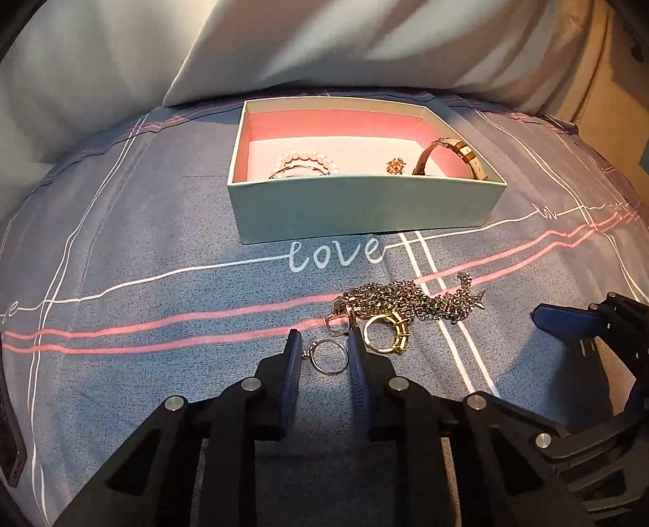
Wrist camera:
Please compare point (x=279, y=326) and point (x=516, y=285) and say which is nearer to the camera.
point (x=279, y=326)
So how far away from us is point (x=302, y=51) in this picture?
24.6 cm
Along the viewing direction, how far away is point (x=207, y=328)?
12.5 cm
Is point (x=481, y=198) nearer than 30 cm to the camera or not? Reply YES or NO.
YES
